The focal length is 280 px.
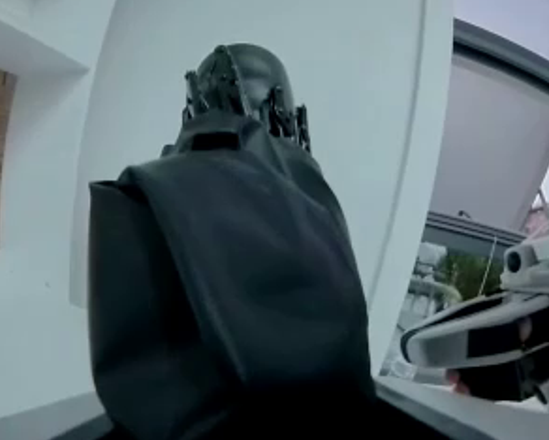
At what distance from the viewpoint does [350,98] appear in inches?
30.71

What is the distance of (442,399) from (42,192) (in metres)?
0.712

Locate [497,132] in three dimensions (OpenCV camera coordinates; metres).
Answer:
(1.040, -0.424, 1.120)

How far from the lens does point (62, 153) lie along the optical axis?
0.496 metres

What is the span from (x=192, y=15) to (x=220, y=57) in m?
0.922

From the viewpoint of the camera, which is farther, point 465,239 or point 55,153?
point 465,239

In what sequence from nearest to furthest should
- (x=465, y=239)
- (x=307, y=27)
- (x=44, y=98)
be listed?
(x=44, y=98) → (x=307, y=27) → (x=465, y=239)

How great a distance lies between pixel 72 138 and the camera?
0.492 m

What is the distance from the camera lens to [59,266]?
1.699 feet

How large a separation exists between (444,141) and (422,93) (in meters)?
0.491

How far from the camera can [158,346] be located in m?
0.063

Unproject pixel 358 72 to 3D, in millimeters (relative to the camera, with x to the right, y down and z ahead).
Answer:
(244, -434, 773)

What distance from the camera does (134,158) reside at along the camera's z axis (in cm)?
83.1

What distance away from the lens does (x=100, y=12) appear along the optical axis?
461mm

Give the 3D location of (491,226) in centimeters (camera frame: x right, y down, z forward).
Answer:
(89.3, 1.5, 101.0)

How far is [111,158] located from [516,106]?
68.25 inches

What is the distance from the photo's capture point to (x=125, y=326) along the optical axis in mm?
64

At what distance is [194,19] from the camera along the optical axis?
0.788 m

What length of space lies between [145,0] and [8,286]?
96.2 cm

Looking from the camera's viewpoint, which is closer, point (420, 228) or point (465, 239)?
point (420, 228)

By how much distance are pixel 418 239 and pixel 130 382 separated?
85.5 centimetres

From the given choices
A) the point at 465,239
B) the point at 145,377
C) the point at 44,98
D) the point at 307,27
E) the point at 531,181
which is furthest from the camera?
the point at 531,181

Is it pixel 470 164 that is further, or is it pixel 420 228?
pixel 470 164
